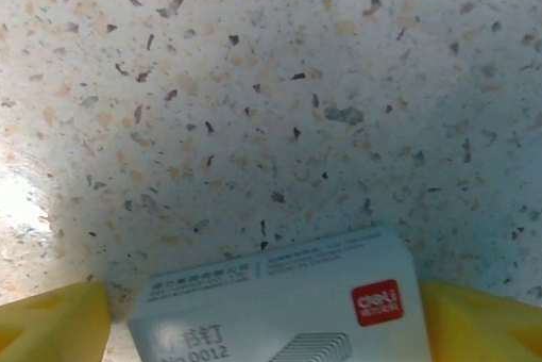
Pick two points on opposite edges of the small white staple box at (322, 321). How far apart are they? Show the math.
True size: about 5.4 cm
Edge pixels: (141, 357), (421, 303)
Size in pixels = sqrt((421 - 141)^2 + (357 - 303)^2) = 285 px
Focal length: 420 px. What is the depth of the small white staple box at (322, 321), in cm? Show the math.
Distance from the camera = focal length * true size / size in pixels = 420 * 5.4 / 285 = 8.0 cm
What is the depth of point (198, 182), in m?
0.086
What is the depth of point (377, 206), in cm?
8.7
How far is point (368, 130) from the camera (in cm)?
8.3
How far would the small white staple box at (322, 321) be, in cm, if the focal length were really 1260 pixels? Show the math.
Distance from the camera = focal length * true size / size in pixels = 1260 * 5.4 / 285 = 23.9 cm
